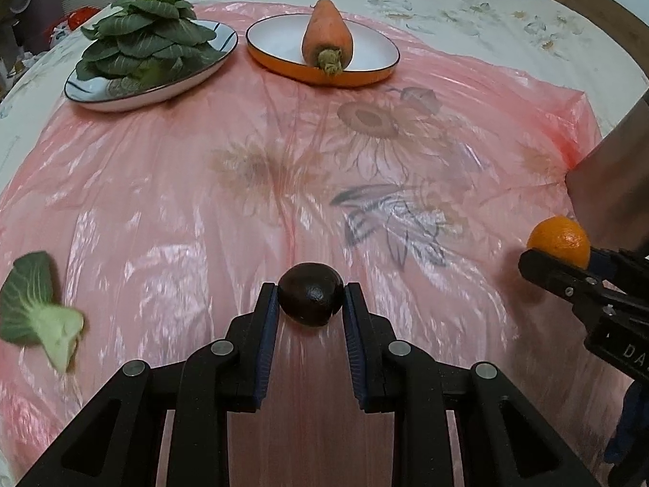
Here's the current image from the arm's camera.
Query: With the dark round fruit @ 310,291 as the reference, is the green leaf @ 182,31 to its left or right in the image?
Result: Left
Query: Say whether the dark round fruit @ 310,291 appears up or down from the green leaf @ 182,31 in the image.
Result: Down
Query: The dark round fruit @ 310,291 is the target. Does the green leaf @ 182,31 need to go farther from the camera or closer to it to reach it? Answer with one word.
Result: Closer
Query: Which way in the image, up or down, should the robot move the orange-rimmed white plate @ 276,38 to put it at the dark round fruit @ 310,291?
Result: Down
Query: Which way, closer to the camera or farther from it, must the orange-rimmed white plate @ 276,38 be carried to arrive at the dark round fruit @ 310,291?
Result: Closer
